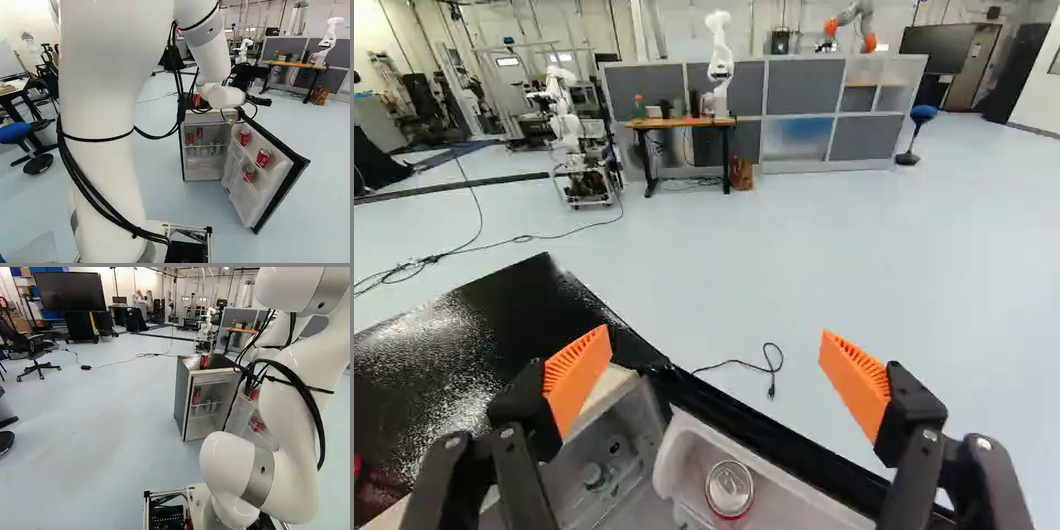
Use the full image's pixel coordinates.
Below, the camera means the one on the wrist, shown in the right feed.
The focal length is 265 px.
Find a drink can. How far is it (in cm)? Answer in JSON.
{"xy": [730, 488], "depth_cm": 29.6}
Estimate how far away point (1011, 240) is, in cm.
204.9
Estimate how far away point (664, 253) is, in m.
2.014
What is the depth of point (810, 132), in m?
3.201
